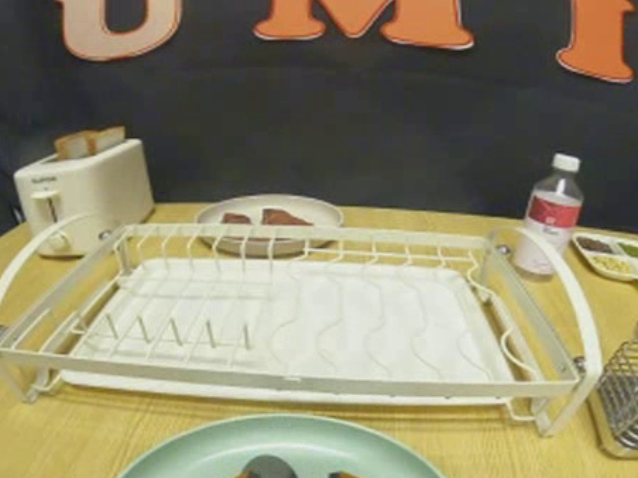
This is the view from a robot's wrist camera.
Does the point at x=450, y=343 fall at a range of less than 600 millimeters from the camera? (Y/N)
Y
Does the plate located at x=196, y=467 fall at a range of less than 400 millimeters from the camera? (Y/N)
Y
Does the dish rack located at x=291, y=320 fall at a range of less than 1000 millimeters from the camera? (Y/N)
Y
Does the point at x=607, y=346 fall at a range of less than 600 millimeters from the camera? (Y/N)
Y
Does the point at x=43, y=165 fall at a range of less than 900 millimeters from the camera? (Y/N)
Y
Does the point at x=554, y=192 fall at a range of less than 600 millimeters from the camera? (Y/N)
Y
